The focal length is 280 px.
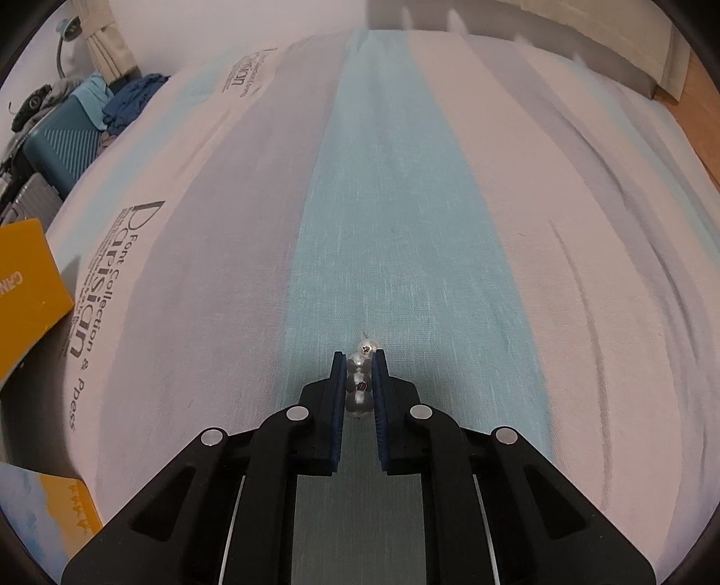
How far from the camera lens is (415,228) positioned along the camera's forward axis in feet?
0.601

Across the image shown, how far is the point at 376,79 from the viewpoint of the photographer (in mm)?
340

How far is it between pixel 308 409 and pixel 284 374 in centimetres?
6.5

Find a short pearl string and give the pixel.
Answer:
(358, 383)

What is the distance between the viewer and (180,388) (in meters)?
0.136

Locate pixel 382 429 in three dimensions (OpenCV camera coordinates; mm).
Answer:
(7, 40, 76)

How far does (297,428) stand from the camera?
71mm

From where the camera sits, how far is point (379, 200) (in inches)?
7.83

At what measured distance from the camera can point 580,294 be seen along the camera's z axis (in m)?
0.145

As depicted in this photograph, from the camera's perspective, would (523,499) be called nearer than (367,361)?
Yes

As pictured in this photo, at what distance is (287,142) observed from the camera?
26.1cm

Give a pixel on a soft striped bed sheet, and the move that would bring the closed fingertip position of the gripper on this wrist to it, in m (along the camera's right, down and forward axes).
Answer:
(450, 189), offset (0.074, -0.120, 0.071)

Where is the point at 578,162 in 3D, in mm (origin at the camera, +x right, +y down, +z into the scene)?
(264, -160, 224)

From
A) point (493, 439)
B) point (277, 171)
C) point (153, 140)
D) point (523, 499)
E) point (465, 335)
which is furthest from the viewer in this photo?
point (153, 140)

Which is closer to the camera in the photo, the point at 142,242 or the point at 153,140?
the point at 142,242

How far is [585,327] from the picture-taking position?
0.436 feet

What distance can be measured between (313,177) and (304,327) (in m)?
0.139

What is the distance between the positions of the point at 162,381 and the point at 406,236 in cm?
18.8

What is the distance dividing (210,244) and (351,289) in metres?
0.122
